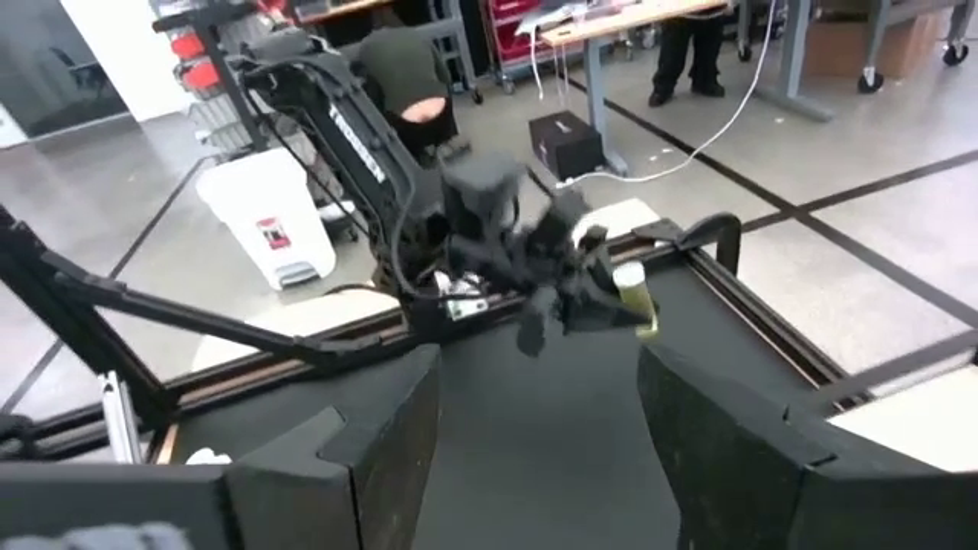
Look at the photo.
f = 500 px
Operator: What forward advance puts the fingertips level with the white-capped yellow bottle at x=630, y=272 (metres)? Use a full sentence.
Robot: The forward offset of the white-capped yellow bottle at x=630, y=272 from the gripper's fingertips along the tool axis is 0.319 m.
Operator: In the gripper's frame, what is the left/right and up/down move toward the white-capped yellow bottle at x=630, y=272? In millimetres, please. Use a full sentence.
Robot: Aligning the claw with the white-capped yellow bottle at x=630, y=272 in the gripper's frame takes 113 mm right and 96 mm down.
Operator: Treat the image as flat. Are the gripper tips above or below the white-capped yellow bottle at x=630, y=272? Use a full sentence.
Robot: The gripper tips appear below the white-capped yellow bottle at x=630, y=272 in the image.
